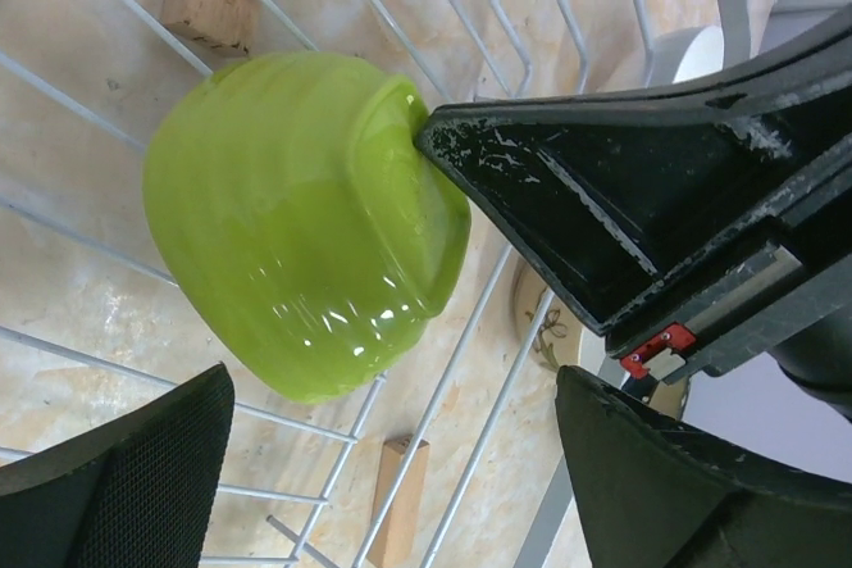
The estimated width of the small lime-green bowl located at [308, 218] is 3.1 inches.
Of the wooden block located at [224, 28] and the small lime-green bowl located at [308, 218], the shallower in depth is the small lime-green bowl.
